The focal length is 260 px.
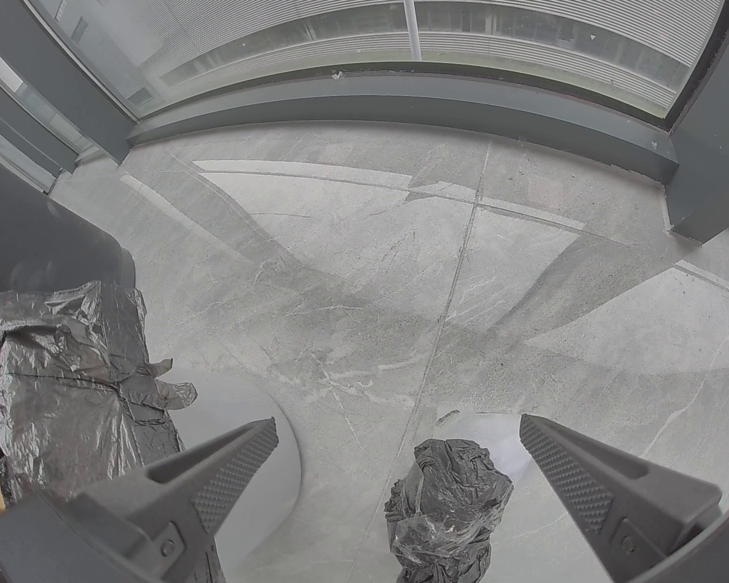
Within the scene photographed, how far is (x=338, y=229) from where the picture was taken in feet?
1.02

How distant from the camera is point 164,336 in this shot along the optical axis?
1.145 ft

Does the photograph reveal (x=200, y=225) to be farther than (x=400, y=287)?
Yes

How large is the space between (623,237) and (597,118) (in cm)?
16.0

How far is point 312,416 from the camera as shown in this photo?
253 mm

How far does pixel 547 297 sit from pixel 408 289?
142 millimetres

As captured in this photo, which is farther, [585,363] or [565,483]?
[585,363]

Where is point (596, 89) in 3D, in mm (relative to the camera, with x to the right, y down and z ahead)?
(305, -276, 209)

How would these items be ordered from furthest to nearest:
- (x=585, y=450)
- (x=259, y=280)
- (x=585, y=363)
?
1. (x=259, y=280)
2. (x=585, y=363)
3. (x=585, y=450)

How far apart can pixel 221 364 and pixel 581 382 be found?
1.308 feet

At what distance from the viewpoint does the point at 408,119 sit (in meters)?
0.33

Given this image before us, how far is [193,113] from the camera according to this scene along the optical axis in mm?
487

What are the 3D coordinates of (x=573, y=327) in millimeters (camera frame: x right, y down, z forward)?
(201, 36, 204)

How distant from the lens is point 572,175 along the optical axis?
9.72 inches

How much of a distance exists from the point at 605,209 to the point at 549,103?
0.15m

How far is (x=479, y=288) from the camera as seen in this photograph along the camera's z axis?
243 mm

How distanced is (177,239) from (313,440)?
40.1 cm

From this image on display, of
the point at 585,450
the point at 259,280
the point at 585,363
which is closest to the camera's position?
the point at 585,450

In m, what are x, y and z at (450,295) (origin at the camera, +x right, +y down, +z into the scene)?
(0.085, 0.004, 0.250)

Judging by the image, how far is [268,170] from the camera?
38.8 centimetres

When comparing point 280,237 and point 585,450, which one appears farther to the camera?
point 280,237

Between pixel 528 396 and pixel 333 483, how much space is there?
207mm

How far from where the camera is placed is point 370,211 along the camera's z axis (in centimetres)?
30.7
